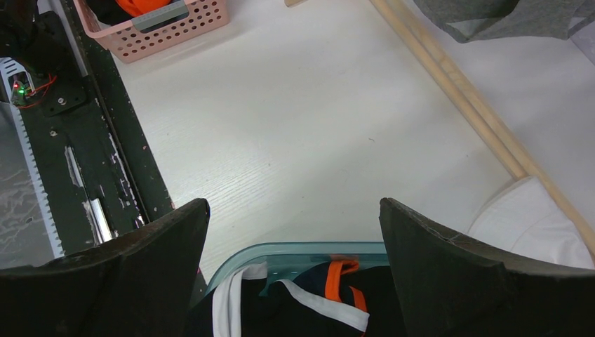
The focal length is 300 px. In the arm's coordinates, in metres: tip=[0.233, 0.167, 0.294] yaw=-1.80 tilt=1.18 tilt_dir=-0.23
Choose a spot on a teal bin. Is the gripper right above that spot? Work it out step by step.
Teal bin: pixel (290, 258)
Where the gripper would land: (294, 241)
Error right in the image ≈ -0.005 m
Error up in the image ≈ -0.023 m
Image right, in the arm's axes = (cos(yaw), sin(yaw)) = (cos(-1.80), sin(-1.80)) = (-0.227, -0.974)
Image up, in the arm's axes = (-sin(yaw), cos(yaw)) = (0.974, -0.227)
Move = error right · image right + error up · image up = -0.005 · (-0.227, -0.974) + (-0.023) · (0.974, -0.227) = (-0.021, 0.010) m
Goal = tip + move = (0.233, 0.167) + (-0.021, 0.010) = (0.212, 0.177) m
Distance to move = √((-0.021)² + 0.010²) = 0.023 m
Lined up (within 0.02 m)? 0.023 ≥ 0.02, so no
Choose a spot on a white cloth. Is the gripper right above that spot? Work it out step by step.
White cloth: pixel (521, 225)
Where the gripper would land: (294, 241)
Error right in the image ≈ 0.302 m
Error up in the image ≈ 0.019 m
Image right, in the arm's axes = (cos(yaw), sin(yaw)) = (cos(-1.80), sin(-1.80)) = (-0.227, -0.974)
Image up, in the arm's axes = (-sin(yaw), cos(yaw)) = (0.974, -0.227)
Move = error right · image right + error up · image up = 0.302 · (-0.227, -0.974) + 0.019 · (0.974, -0.227) = (-0.050, -0.298) m
Goal = tip + move = (0.233, 0.167) + (-0.050, -0.298) = (0.183, -0.131) m
Distance to move = √((-0.050)² + (-0.298)²) = 0.302 m
Lined up (within 0.02 m)? 0.302 ≥ 0.02, so no
